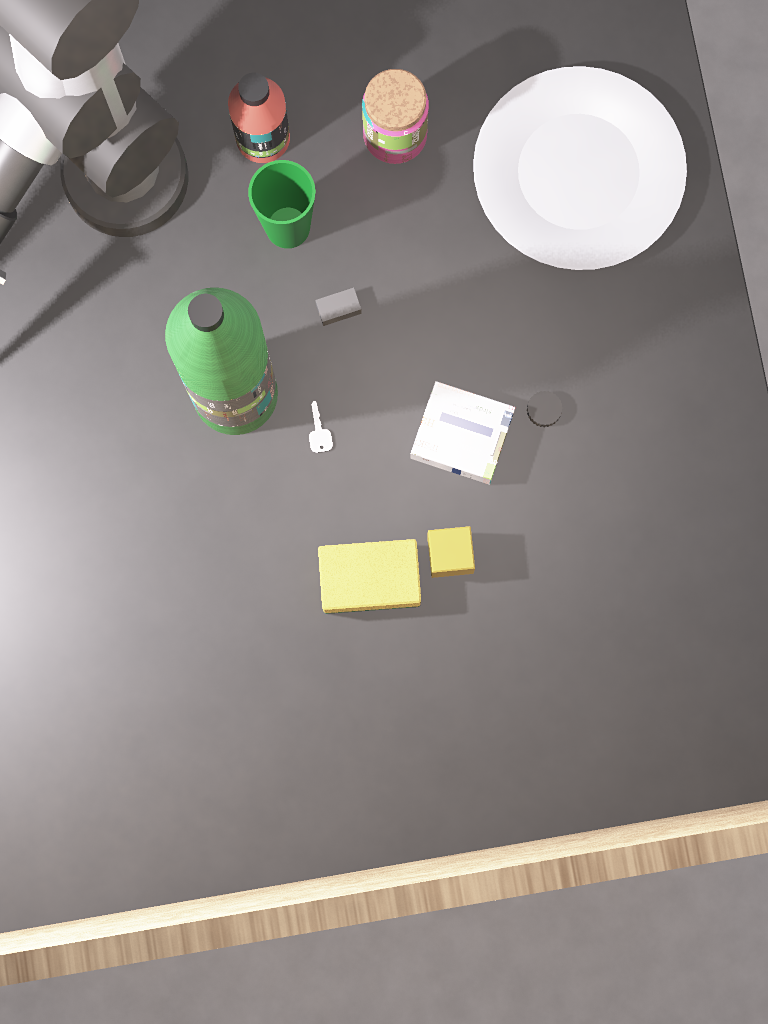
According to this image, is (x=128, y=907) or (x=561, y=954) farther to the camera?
(x=561, y=954)

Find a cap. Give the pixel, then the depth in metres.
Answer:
(544, 409), 1.868 metres

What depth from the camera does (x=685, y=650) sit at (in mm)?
1837

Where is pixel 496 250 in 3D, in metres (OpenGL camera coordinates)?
(0.118, 0.273, -1.908)

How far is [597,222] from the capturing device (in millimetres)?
1908

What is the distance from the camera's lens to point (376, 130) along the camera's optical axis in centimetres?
184.2

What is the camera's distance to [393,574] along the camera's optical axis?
1811mm

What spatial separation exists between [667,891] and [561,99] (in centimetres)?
125.3

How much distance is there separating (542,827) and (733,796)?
0.193 m

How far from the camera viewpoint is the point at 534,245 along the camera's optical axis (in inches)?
74.57

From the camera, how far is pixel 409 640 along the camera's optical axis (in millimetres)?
1840

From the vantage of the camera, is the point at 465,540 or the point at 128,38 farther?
the point at 128,38

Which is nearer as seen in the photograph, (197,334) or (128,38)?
(197,334)

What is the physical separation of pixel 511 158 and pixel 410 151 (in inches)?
4.30

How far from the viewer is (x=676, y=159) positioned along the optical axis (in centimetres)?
190.8

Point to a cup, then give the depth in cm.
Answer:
(283, 201), 189.7 cm

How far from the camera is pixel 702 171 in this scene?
1921mm

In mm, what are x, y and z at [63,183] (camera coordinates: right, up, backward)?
(-331, 340, -1888)

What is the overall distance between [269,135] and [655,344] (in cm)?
45.1
